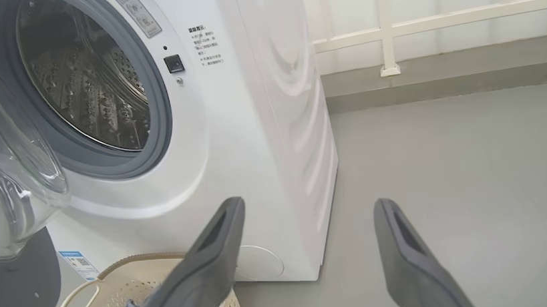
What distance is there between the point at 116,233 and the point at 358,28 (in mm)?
1099

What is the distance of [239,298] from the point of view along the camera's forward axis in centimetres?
66.9

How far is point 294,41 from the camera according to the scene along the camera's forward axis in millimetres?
652

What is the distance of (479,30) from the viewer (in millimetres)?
1228

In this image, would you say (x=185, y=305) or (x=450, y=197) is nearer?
(x=185, y=305)

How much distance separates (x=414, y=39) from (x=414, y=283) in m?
1.429

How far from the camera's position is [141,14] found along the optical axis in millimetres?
433

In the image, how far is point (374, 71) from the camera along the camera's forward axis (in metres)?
1.340

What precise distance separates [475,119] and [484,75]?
20.4 cm

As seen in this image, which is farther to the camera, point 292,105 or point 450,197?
point 450,197

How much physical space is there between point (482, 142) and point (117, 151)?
0.899m

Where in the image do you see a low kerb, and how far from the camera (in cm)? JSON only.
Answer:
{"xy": [540, 65], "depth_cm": 99.8}

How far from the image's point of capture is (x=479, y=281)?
0.538 metres

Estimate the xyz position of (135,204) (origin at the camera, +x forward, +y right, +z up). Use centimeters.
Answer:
(63.3, -25.9, -9.7)

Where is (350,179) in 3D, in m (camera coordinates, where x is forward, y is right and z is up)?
(0.903, 0.215, -0.073)

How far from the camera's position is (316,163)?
71.4 centimetres

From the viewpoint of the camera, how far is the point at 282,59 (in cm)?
57.1

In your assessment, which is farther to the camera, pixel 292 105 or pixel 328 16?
pixel 328 16
